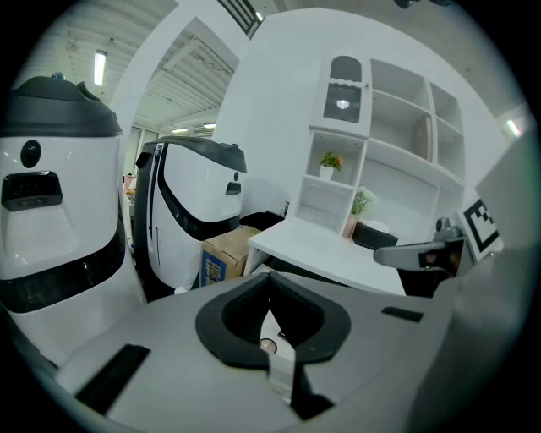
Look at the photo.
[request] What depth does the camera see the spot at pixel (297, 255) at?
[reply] about 31.5 centimetres
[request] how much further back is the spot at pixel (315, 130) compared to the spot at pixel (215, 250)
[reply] about 17.6 centimetres
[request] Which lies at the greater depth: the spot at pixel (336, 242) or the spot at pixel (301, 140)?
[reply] the spot at pixel (301, 140)
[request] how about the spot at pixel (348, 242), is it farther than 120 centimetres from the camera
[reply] no
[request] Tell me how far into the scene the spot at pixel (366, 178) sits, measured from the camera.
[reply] about 68.5 centimetres
